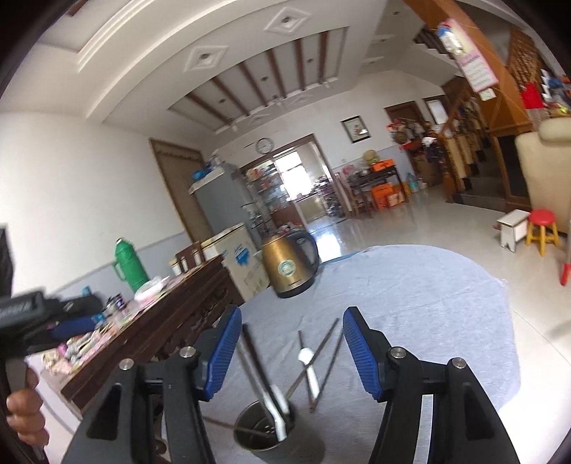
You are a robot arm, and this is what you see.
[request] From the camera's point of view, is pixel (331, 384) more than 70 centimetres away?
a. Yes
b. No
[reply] b. No
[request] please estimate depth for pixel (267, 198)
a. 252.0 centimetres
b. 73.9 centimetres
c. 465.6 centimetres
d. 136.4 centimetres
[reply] c. 465.6 centimetres
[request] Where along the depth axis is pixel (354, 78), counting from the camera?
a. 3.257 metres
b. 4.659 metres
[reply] a. 3.257 metres
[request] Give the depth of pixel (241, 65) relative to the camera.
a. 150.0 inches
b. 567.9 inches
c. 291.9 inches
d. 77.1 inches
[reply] d. 77.1 inches
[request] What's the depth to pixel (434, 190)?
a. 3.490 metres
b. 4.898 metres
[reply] a. 3.490 metres
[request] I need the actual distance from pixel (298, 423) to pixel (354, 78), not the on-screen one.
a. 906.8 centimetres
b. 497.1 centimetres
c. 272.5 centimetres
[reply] b. 497.1 centimetres
